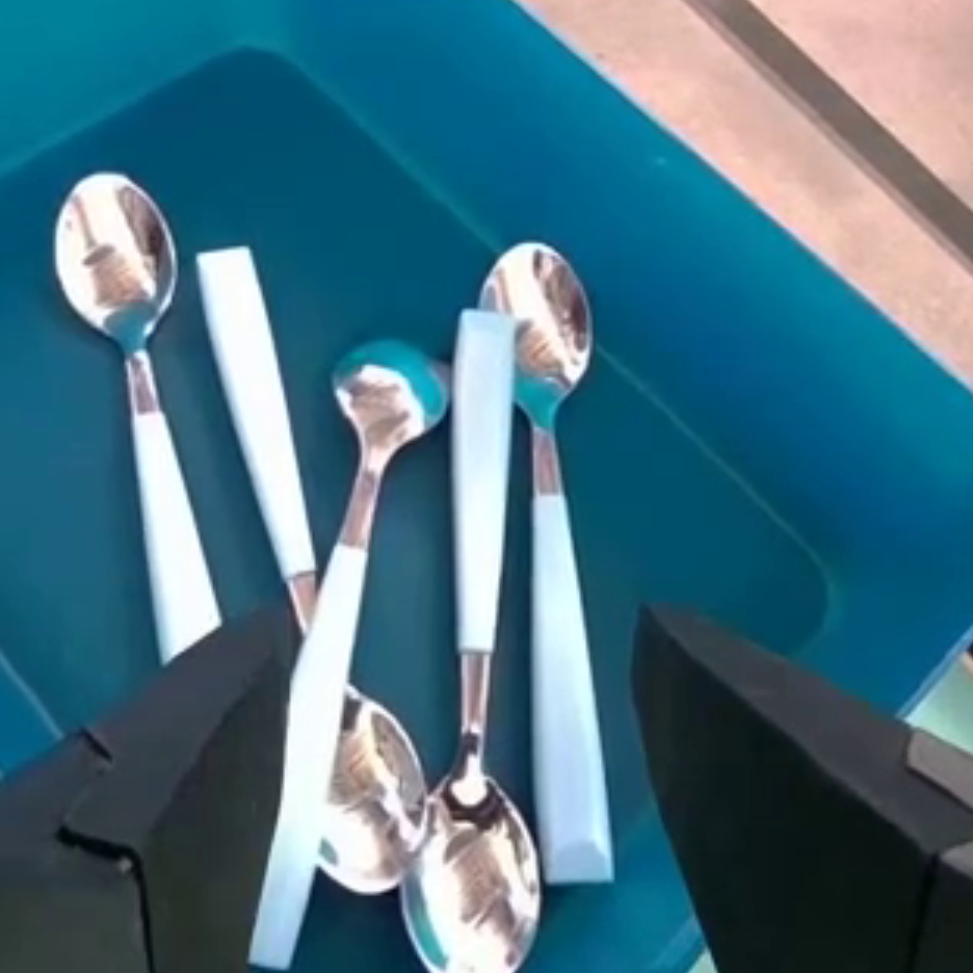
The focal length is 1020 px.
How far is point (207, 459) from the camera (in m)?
0.251
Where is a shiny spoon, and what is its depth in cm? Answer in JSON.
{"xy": [475, 874], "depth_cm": 20.6}
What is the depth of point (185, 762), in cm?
6.9
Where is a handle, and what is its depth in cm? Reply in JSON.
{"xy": [338, 612], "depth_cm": 22.8}
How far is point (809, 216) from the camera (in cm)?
148.1
